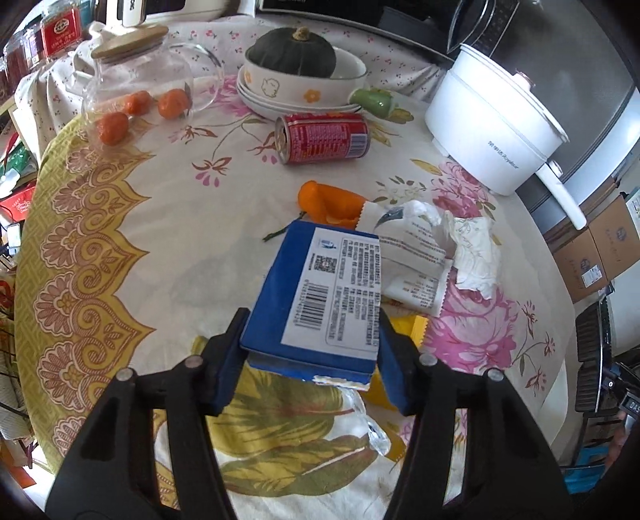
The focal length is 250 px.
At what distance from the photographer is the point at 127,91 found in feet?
0.747

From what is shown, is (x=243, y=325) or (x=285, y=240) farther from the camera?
(x=285, y=240)

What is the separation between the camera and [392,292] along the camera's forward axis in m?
0.180

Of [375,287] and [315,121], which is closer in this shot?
[375,287]

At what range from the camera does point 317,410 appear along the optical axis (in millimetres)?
140

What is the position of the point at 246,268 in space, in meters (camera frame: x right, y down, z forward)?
(-0.046, 0.012, 0.176)

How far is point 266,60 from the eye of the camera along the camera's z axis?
19.5 cm

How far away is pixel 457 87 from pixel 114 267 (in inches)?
17.87

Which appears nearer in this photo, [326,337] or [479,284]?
[326,337]

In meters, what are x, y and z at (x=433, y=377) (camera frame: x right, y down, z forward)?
(0.040, 0.040, 0.064)

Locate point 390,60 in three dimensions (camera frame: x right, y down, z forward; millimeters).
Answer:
(151, -356, 335)

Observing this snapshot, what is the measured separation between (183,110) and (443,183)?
1.116 feet

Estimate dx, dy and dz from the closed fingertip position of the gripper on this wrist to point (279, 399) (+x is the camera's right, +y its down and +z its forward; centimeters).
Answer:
(-1.9, 6.1, 0.8)

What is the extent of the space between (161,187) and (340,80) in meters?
0.203

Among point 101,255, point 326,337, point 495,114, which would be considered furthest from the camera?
point 495,114

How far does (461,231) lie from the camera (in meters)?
0.203

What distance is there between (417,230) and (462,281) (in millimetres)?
78

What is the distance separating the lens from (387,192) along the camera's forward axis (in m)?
0.245

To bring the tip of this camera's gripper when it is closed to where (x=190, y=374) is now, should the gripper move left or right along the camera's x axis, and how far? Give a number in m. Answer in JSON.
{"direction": "left", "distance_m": 0.038}

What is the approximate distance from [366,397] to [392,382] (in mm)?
92

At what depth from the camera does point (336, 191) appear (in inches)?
7.94

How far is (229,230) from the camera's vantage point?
0.187 m

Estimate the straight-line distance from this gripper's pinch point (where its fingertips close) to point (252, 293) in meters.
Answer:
0.055

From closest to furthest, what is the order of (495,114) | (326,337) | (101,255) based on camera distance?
(326,337)
(101,255)
(495,114)

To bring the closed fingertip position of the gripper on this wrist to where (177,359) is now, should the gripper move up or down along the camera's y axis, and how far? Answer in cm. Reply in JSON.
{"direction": "down", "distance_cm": 3.6}

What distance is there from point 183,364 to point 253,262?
0.372ft

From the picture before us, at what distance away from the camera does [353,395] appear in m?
0.149
